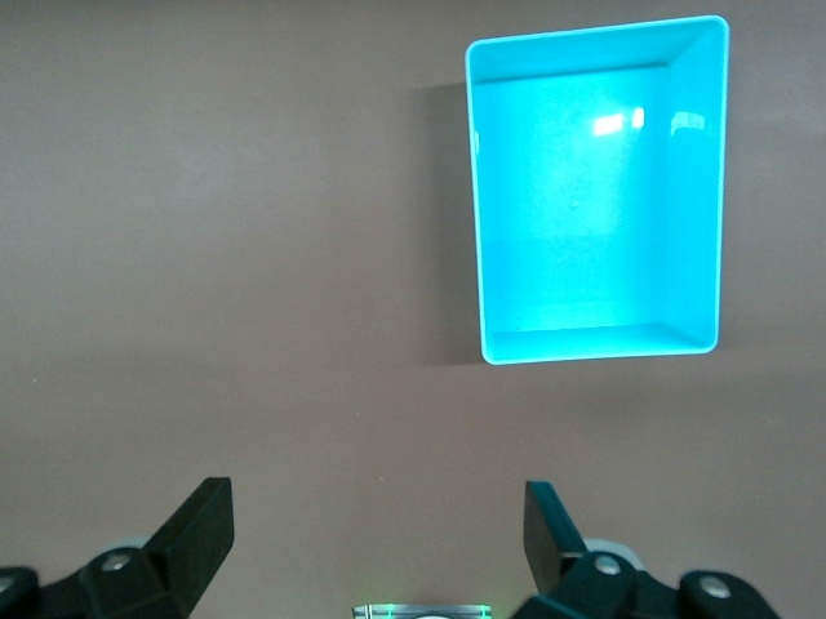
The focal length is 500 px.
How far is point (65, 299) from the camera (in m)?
0.66
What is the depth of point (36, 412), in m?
0.69
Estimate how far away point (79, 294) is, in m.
0.65
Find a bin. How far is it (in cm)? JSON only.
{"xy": [600, 347], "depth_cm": 53.1}
